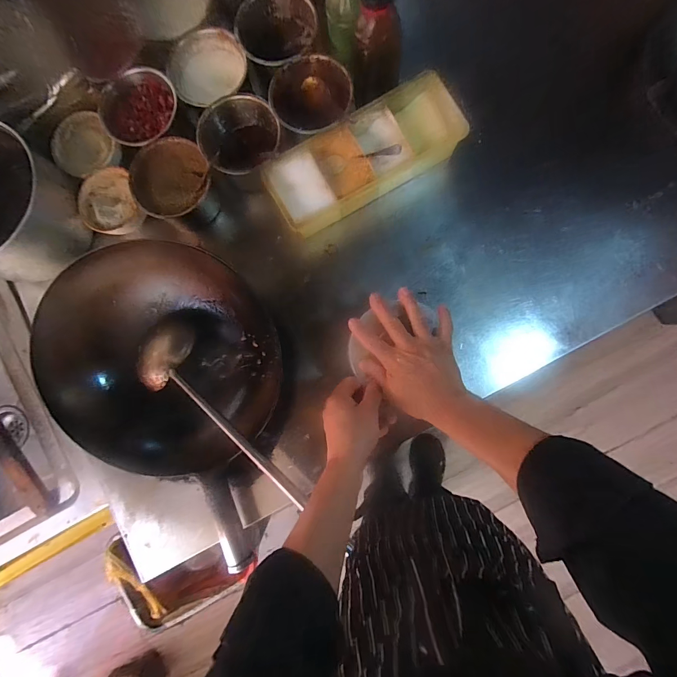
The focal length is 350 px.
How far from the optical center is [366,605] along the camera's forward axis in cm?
56.1

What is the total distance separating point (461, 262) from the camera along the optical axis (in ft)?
1.935

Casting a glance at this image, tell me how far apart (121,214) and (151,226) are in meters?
0.047

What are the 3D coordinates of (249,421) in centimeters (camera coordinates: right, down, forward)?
(-14.6, 13.5, 58.1)

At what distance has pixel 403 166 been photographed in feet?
1.887

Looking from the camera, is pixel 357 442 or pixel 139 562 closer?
pixel 357 442

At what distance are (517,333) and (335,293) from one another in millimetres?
309

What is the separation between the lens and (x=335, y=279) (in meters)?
0.606

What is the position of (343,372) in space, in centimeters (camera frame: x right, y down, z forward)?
(0.9, 5.8, 59.9)

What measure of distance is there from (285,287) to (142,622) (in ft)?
3.044

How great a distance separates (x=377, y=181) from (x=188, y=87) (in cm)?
35.1

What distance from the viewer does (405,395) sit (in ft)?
1.522

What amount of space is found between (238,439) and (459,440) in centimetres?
31.8

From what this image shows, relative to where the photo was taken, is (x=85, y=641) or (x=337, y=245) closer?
(x=337, y=245)

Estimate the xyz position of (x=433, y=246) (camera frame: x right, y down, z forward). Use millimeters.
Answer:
(160, -154, 596)

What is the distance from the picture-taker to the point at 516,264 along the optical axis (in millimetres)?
588

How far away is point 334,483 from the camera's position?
1.352ft

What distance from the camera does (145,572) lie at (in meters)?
0.585

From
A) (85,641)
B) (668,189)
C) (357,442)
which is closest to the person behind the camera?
(357,442)

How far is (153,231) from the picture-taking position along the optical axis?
62.7 centimetres

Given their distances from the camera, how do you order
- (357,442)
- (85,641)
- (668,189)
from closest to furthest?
(357,442) → (668,189) → (85,641)

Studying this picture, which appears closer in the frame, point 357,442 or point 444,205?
point 357,442

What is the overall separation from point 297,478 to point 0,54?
76.1 centimetres
